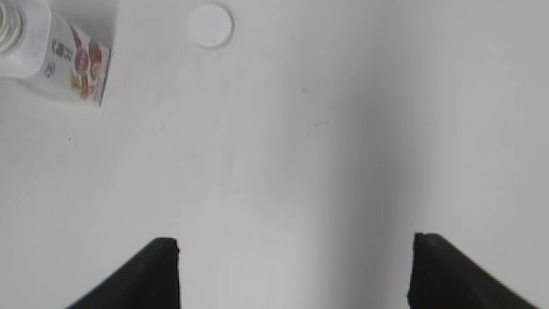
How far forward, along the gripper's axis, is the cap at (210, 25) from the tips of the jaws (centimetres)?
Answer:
Estimated 32.0 cm.
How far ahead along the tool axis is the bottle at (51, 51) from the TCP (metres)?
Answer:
Close to 0.227 m.
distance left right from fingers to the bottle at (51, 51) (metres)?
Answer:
Best guess: 0.162 m left.
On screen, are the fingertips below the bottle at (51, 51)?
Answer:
Yes.
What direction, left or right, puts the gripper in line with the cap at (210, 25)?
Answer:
Left, no doubt.
